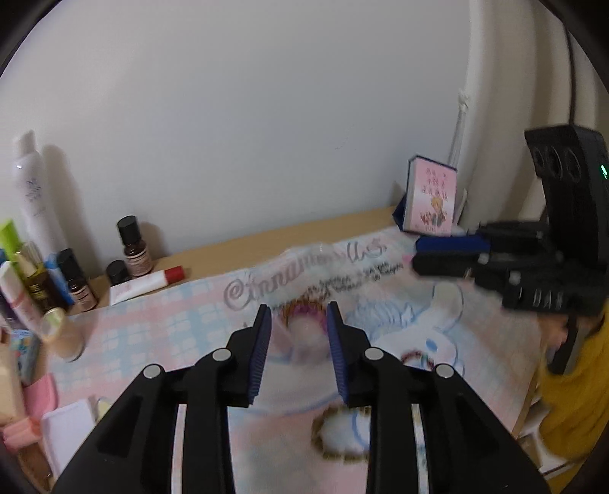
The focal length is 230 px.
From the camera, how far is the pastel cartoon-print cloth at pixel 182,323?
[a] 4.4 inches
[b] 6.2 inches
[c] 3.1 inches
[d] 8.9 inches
d
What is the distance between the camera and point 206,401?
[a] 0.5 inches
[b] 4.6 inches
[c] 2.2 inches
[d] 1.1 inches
c
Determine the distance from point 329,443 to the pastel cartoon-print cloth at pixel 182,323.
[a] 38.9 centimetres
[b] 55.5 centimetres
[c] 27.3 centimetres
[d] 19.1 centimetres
d
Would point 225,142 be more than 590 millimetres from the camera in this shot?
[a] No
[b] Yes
a
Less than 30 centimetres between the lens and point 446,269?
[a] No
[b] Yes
b
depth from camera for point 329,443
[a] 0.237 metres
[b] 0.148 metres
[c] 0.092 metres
b
